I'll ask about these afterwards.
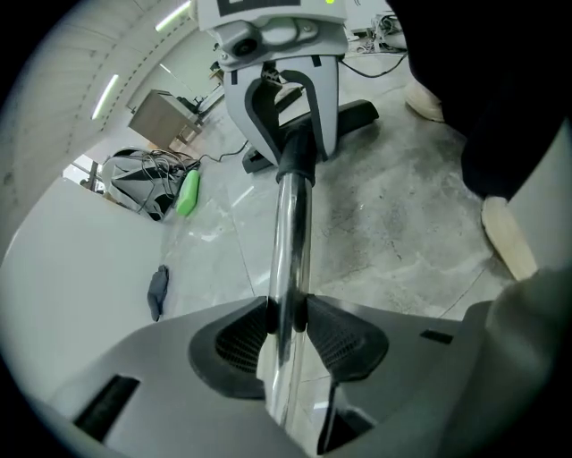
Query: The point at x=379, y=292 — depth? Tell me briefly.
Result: 10.4 centimetres or so.
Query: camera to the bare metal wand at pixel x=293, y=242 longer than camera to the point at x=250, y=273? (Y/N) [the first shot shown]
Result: N.
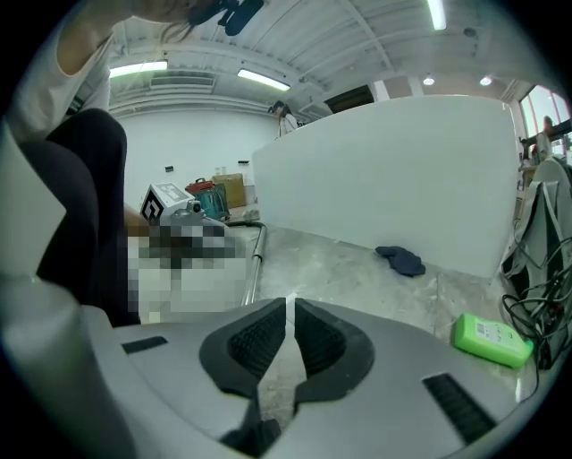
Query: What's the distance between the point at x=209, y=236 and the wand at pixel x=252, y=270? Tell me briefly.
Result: About 22.8 centimetres, straight-line.
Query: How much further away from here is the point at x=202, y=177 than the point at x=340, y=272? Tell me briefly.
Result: Depth difference is 227.7 centimetres.
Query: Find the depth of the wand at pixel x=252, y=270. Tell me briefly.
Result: It's about 40.6 centimetres away.
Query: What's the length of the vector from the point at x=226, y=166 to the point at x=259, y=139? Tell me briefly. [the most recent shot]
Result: The distance is about 126.9 centimetres.
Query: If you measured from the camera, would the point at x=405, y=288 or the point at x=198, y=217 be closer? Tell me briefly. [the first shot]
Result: Looks like the point at x=405, y=288.
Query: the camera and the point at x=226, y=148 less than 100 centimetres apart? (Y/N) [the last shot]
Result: N.
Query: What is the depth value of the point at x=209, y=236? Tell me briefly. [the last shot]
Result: Roughly 21.1 centimetres.
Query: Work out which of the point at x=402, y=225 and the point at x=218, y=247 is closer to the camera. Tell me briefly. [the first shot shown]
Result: the point at x=402, y=225
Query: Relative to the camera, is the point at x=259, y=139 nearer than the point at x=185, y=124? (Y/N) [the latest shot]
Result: N.
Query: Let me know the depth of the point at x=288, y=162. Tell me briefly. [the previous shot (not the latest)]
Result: The depth is 11.8 centimetres.
